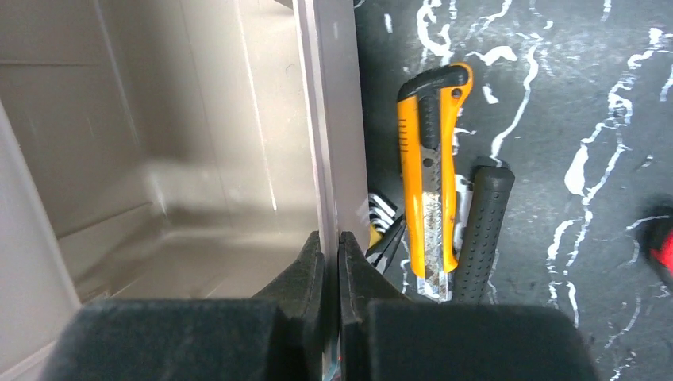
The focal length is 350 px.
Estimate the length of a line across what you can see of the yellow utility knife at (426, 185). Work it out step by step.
True size ≈ 12.7 cm
Edge pixels: (419, 276), (437, 68)
Size in pixels = √((437 − 419)² + (276 − 68)²) = 209 px
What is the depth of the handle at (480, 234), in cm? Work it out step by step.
True size ≈ 2.1 cm
Edge pixels: (464, 231), (497, 239)
Size in pixels = √((497 − 464)² + (239 − 231)²) = 34 px
Distance = focal length × true size / size in pixels = 350 × 2.1 / 34 = 21.6 cm
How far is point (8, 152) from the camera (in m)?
0.135
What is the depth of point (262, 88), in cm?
22.2
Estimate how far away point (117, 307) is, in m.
0.033
